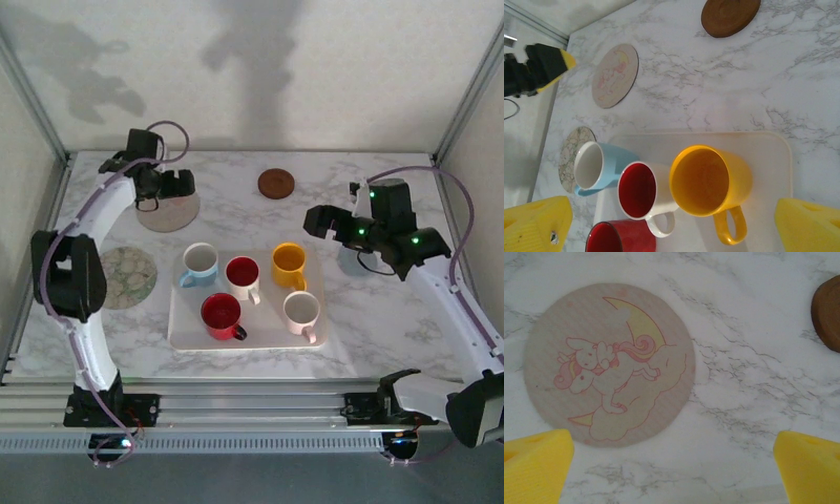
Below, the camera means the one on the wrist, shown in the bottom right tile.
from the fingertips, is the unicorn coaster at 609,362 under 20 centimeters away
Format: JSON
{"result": true}

